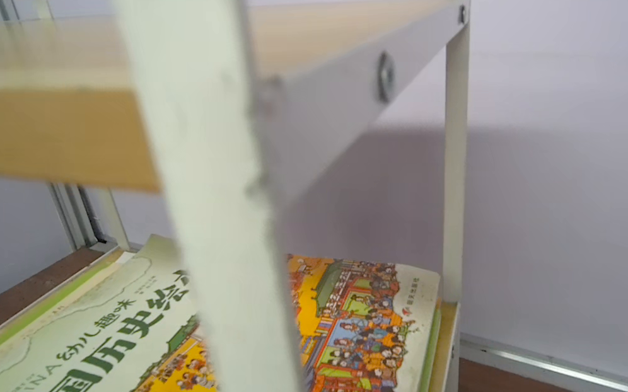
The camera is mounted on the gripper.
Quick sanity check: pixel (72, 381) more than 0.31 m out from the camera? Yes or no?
no
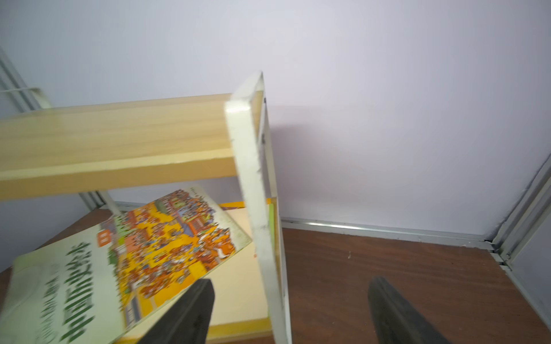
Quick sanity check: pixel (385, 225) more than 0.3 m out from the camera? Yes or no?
yes
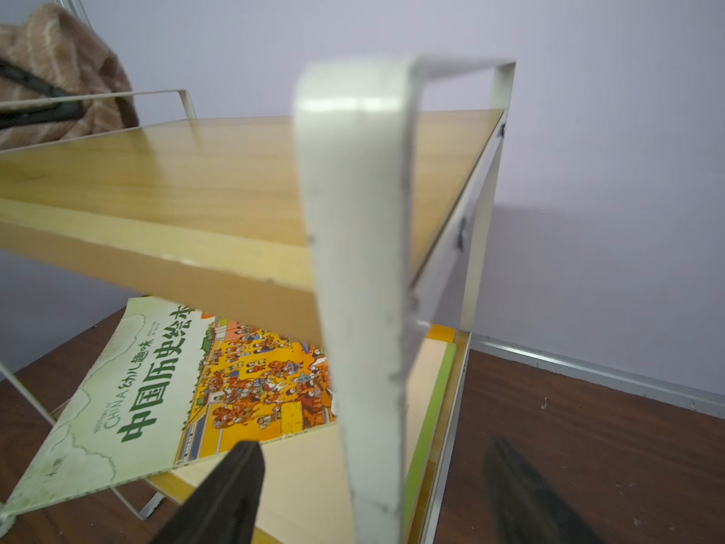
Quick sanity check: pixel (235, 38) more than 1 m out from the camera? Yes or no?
no
